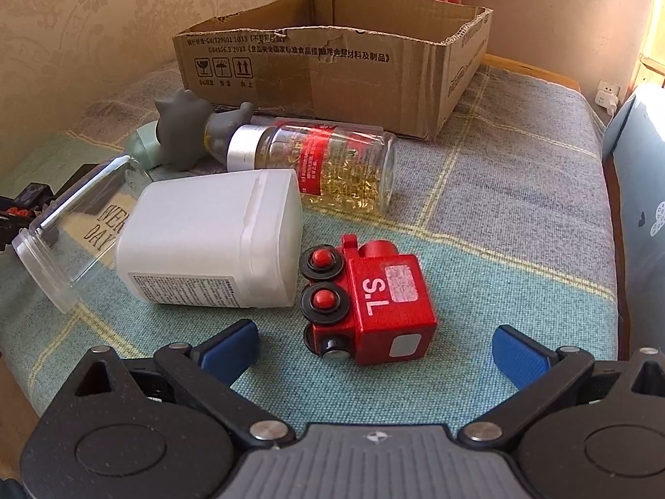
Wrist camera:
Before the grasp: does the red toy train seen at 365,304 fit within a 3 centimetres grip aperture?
no

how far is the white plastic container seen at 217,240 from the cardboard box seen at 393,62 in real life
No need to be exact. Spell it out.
sixteen centimetres

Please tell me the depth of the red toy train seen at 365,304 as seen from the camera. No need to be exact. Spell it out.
thirteen centimetres

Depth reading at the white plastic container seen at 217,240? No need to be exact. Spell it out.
fourteen centimetres

